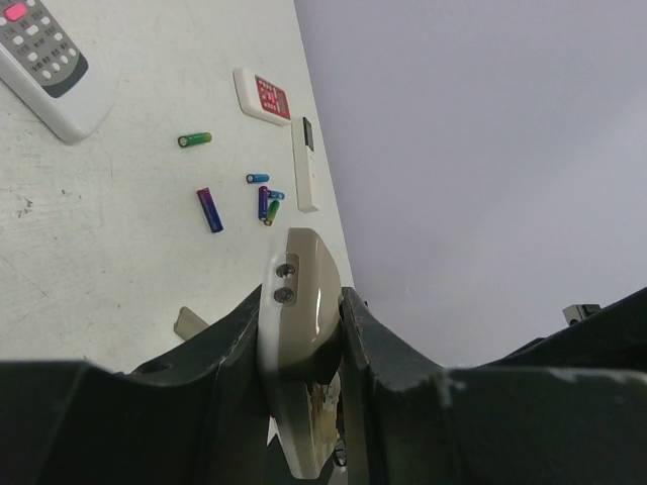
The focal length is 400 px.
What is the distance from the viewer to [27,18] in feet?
0.71

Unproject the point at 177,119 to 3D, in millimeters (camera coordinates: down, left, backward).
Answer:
(-115, 130, -357)

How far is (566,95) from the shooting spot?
67.9 centimetres

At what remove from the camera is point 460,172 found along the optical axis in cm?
75.4

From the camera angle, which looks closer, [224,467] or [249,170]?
[224,467]

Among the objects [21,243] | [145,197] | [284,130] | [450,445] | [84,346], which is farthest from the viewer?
[284,130]

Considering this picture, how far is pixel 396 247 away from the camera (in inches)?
32.09

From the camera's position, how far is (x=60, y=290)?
0.23m

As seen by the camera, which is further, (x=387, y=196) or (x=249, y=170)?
(x=387, y=196)

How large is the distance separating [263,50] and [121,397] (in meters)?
0.62

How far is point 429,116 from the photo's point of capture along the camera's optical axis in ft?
2.47

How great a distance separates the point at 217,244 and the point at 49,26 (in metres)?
0.21

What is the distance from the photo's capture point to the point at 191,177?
36.4 cm

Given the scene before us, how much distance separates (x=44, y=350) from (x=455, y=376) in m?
0.24

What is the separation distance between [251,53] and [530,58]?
19.27 inches

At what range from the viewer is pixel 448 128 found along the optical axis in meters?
0.75

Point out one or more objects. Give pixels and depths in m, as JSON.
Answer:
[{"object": "remote control", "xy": [300, 293], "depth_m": 0.103}, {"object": "slim white remote", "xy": [306, 162], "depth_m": 0.609}]

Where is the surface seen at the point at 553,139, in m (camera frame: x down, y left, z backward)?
(-0.190, -0.411, -0.697)
